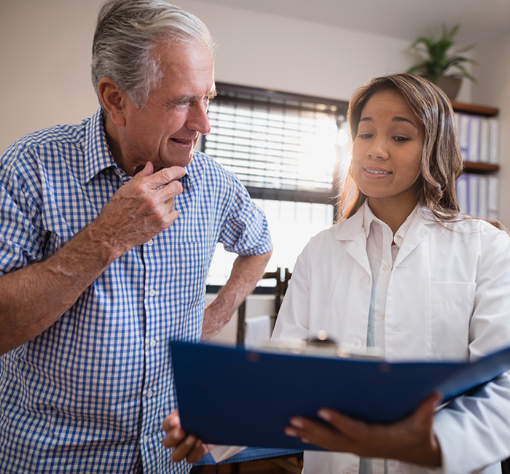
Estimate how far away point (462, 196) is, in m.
3.027
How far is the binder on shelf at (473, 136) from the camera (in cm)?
307.2
